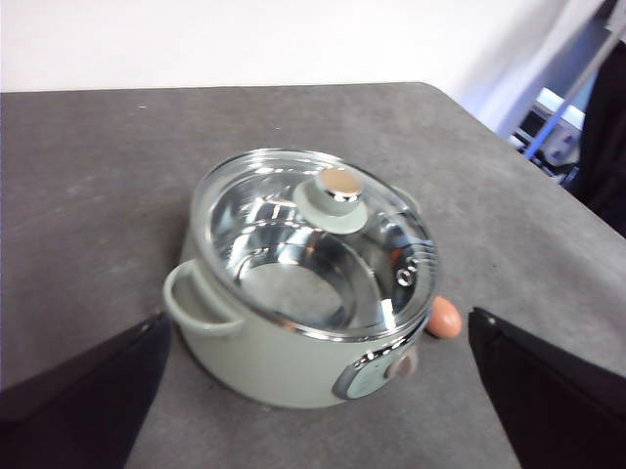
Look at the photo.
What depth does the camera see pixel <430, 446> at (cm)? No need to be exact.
45 cm.

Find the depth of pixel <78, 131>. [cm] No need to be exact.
62 cm.

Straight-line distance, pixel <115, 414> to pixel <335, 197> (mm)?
282 mm.

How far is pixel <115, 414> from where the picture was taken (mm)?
101 mm.

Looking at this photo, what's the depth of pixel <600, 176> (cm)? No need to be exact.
147 cm.

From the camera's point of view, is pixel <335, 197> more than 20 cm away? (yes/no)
Yes.

